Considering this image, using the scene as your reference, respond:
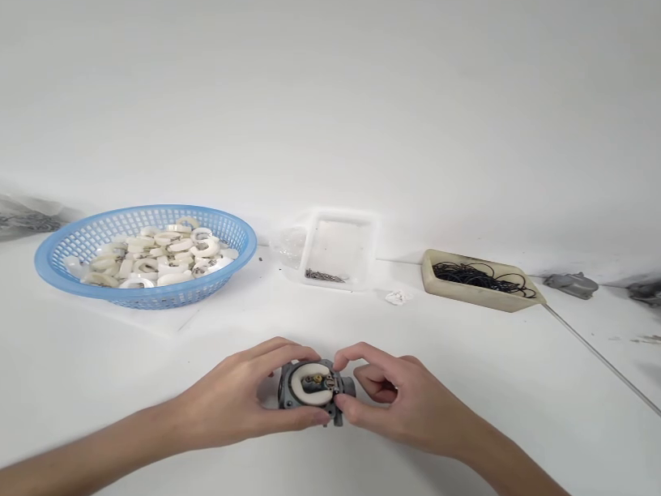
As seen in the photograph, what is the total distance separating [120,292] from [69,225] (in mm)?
195

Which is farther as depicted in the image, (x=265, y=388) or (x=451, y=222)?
(x=451, y=222)

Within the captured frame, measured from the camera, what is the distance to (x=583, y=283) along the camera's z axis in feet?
1.930

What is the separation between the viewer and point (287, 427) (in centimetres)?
20.0

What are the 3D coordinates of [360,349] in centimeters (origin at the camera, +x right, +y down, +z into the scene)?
(2.6, 12.6, 24.5)

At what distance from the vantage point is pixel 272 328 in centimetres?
34.7

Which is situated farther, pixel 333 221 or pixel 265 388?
pixel 333 221

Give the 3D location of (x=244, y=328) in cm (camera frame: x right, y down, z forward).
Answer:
(-11.9, 14.7, 33.5)

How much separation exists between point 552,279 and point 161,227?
0.789 meters

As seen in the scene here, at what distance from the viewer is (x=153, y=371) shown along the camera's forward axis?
25.4cm

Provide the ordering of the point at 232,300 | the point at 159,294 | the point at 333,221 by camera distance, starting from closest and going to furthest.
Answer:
the point at 159,294, the point at 232,300, the point at 333,221

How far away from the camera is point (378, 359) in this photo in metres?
0.235

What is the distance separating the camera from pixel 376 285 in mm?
486

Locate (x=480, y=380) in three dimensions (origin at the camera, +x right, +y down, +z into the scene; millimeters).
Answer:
(187, 223, 359)

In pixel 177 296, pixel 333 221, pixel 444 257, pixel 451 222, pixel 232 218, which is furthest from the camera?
pixel 451 222

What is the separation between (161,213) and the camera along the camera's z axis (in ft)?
1.409

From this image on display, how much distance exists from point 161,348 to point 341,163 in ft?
3.715

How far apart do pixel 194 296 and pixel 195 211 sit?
8.92 inches

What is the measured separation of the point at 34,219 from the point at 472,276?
83.8cm

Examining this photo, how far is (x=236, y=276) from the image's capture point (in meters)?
0.424

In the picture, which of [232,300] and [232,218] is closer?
[232,300]

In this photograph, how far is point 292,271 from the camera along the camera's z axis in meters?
0.472

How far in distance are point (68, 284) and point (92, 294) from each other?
0.099ft
